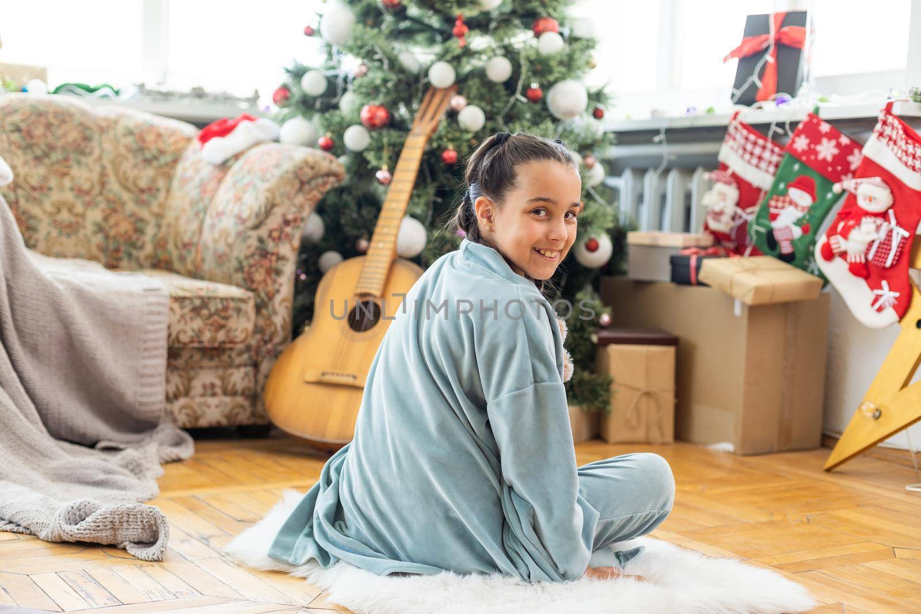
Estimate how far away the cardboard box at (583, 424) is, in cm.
256.8
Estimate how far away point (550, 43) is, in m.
2.60
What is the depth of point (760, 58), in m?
2.73
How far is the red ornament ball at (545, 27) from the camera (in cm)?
261.5
